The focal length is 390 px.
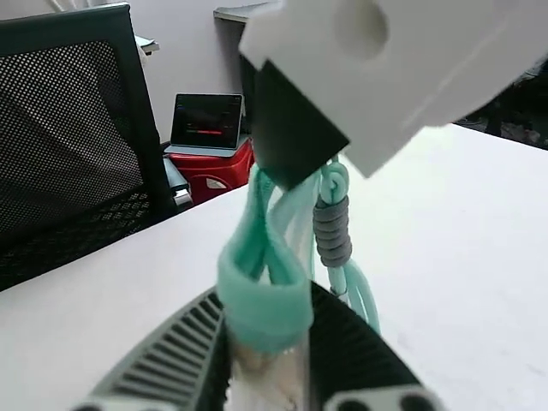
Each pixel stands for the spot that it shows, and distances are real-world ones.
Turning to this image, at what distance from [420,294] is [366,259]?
54 mm

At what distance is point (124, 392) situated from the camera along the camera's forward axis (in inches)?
3.02

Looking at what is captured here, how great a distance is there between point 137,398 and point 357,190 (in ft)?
1.222

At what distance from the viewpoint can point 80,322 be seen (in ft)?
1.013

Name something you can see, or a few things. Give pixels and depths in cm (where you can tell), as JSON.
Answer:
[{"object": "pouch", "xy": [261, 300], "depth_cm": 9.5}, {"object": "mesh chair", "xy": [69, 145]}]

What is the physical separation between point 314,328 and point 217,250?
0.270 m

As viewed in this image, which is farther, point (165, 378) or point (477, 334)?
point (477, 334)

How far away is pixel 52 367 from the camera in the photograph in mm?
280

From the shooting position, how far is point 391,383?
80 millimetres

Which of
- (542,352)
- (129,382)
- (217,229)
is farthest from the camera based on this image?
(217,229)

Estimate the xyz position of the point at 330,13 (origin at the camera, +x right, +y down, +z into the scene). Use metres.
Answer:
(0.010, -0.035, 0.071)

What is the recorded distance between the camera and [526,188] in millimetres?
416

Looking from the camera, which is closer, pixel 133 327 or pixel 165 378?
pixel 165 378

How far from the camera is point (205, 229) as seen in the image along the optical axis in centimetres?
38.4

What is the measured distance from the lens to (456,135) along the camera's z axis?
50.4 centimetres

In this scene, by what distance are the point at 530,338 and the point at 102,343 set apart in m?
0.316

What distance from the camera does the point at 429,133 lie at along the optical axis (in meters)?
0.511

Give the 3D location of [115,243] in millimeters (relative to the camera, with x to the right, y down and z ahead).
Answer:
(-154, 36, 377)
